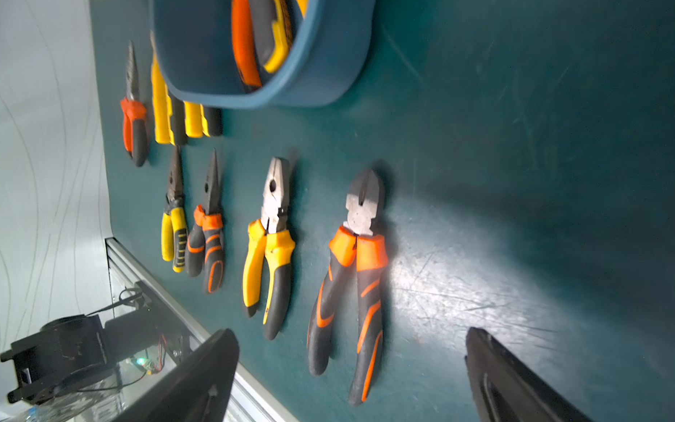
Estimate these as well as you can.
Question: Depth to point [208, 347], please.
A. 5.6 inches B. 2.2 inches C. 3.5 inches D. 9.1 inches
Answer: C.

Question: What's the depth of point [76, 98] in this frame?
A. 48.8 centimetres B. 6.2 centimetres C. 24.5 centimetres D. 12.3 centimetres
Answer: A.

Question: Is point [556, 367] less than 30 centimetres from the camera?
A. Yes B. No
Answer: A.

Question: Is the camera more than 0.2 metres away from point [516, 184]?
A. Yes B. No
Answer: B.

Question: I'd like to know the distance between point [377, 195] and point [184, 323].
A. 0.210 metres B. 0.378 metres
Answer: B.

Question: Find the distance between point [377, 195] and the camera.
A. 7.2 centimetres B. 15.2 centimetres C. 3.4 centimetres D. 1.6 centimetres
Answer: B.

